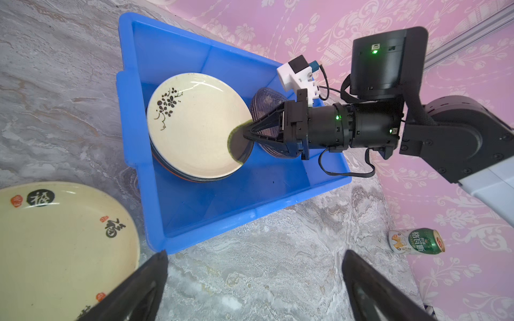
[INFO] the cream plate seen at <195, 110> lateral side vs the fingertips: Left.
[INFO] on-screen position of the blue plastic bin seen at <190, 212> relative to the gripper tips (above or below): Above.
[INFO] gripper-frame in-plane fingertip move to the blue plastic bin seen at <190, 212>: Left: 8.9cm, then down: 9.1cm.
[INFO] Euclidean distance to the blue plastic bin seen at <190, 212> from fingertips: 18.6cm.
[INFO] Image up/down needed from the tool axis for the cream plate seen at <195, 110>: Up.
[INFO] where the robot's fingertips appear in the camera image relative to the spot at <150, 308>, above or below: Above.
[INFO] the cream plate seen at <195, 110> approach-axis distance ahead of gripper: 22.0cm.
